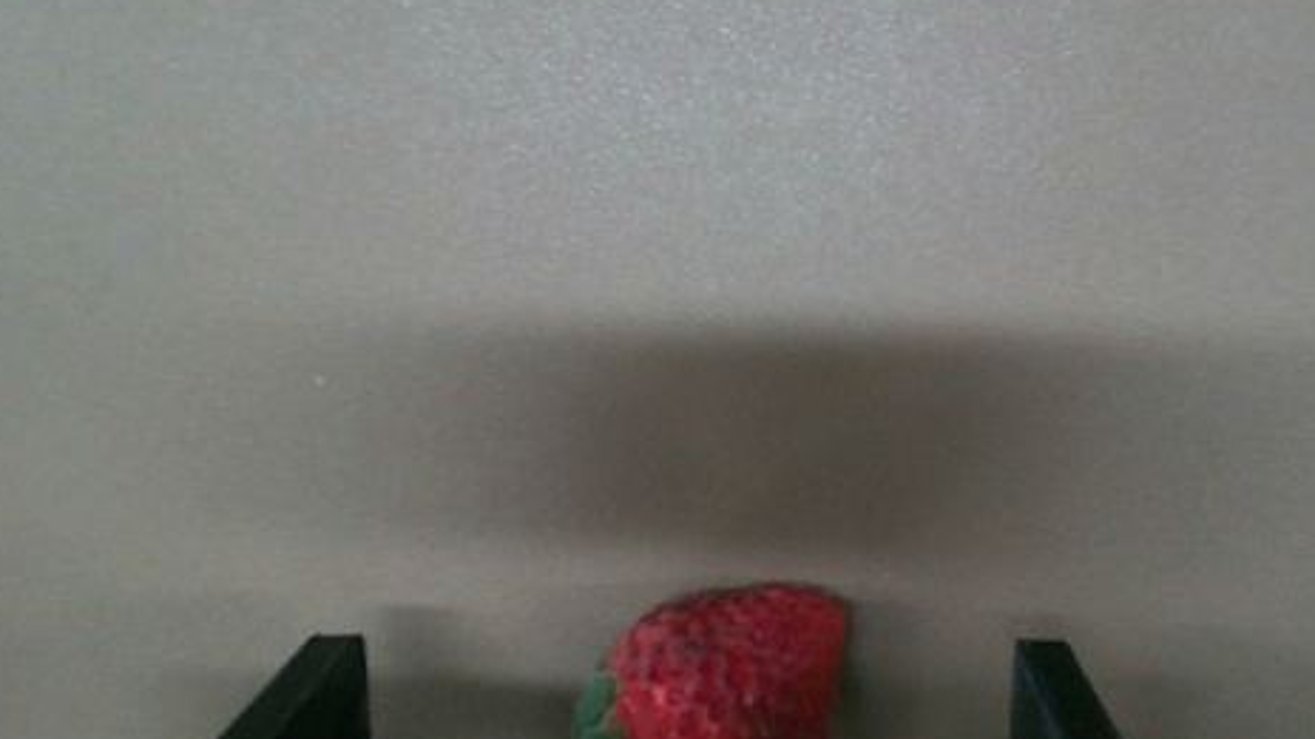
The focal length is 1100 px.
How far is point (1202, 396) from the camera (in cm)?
15.4
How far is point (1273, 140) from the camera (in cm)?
15.2
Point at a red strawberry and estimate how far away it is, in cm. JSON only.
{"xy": [705, 717], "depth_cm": 13.9}
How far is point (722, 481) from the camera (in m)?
0.156
